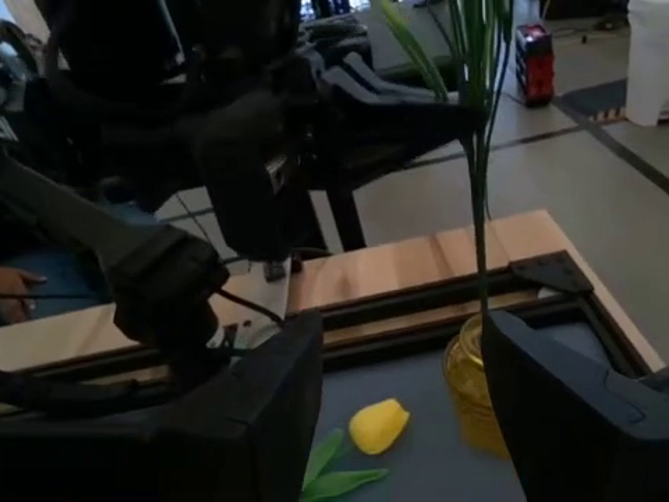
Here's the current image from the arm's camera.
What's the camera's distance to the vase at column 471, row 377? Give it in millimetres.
Estimated at 295 mm.
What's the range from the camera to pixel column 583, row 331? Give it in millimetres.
Maybe 383 mm.
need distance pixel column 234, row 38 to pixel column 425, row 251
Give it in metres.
Close to 0.368 m.
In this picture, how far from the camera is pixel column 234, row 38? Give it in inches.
Somewhere near 8.5 in.
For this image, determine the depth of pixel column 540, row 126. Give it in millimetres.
Approximately 2539 mm.
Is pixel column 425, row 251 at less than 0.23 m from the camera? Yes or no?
No.
